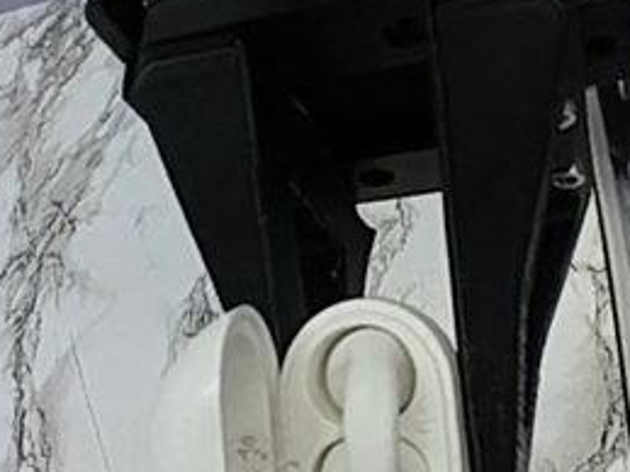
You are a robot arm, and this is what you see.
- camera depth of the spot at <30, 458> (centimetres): 41.8
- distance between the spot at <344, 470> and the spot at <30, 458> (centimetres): 36.3
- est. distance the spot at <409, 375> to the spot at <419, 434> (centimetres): 0.8
